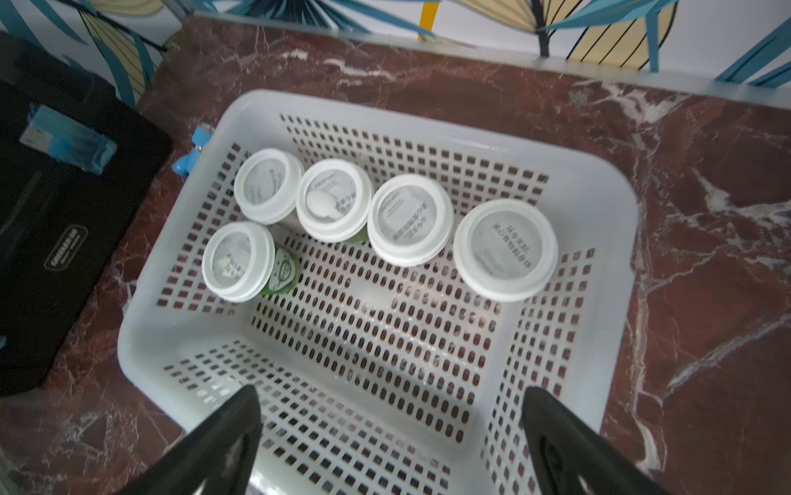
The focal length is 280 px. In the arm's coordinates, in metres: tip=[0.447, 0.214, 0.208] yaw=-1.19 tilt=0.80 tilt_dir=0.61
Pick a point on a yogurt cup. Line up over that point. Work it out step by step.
Yogurt cup: pixel (504, 241)
Going straight down, the gripper lands at: (432, 361)
Gap right in the image ≈ 0.061 m
Gap up in the image ≈ 0.083 m
Image right, in the arm's axes = (cos(yaw), sin(yaw)) = (cos(-1.19), sin(-1.19)) = (0.372, -0.928)
Image up, in the arm's axes = (-sin(yaw), cos(yaw)) = (0.928, 0.372)
Move = gap right × image right + gap up × image up = 0.061 × (0.372, -0.928) + 0.083 × (0.928, 0.372) = (0.100, -0.026) m
Goal = tip + move = (0.447, 0.214) + (0.100, -0.026) = (0.547, 0.188) m
Distance to move = √(0.100² + (-0.026)²) = 0.103 m
Lined up before the move (within 0.02 m)? 0.103 ≥ 0.02, so no
